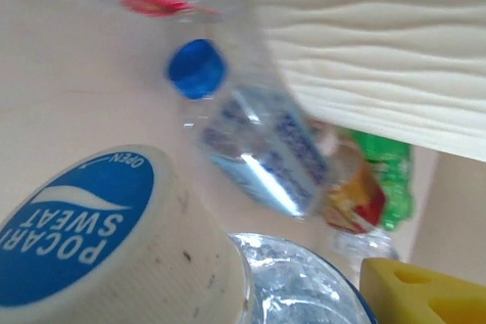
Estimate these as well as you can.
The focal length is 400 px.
If the blue-labelled bottle @ (242, 116) were laid flat and centered on top of the blue cap @ (197, 70), would it overhang the edges?
yes

Which way should I push the blue-labelled bottle @ (242, 116) to get it closer to the white cap @ (110, 274): right or left, from the camera's view?
left

A guess about which side of the blue-labelled bottle @ (242, 116) the white cap @ (110, 274) is on turned out correct. Which side was guessed, right or left?
left

Should a claim that the blue-labelled bottle @ (242, 116) takes up less space than the blue cap @ (197, 70) be corrected?
yes

Viewed upside down, would the white cap @ (110, 274) look higher in the photo than the blue cap @ (197, 70)?
yes

If someone said the white cap @ (110, 274) is nearer the camera than the blue-labelled bottle @ (242, 116), would they be right or wrong?
right

